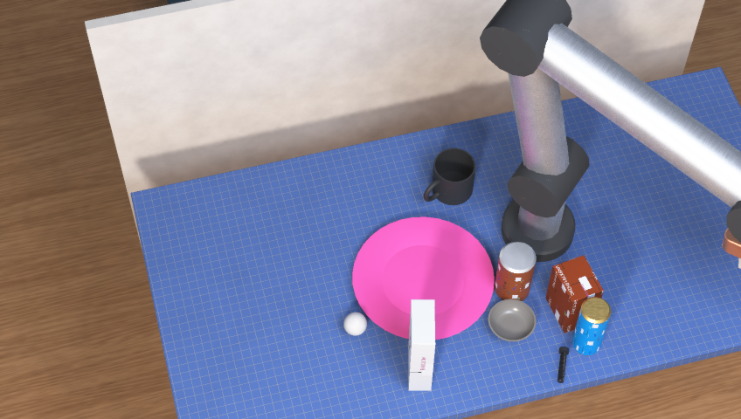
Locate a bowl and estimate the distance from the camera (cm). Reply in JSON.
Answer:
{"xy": [512, 320], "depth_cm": 267.6}

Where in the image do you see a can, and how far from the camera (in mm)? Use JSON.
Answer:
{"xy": [591, 326], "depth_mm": 2543}

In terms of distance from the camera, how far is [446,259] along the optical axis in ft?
9.003

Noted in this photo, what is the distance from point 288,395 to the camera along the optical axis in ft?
8.522

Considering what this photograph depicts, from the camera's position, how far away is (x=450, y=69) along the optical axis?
3001 millimetres

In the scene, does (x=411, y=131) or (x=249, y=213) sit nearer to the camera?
(x=249, y=213)

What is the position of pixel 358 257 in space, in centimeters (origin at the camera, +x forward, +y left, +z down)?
(273.3, 2.2, 9.1)

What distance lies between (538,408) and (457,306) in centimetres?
82.0

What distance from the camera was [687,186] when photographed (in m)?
2.840

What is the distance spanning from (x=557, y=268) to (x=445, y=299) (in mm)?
229

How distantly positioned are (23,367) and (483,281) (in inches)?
51.65

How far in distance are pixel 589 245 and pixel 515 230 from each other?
0.147 meters

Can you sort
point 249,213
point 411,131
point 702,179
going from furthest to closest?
point 411,131 > point 249,213 > point 702,179

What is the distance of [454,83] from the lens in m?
3.047

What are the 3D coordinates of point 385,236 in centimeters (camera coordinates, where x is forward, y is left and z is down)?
(276.1, -2.9, 5.1)

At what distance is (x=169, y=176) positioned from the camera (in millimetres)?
3062

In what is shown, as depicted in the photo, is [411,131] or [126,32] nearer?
[126,32]

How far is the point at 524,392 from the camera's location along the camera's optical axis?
260.3 cm

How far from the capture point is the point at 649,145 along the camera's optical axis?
2.310 metres
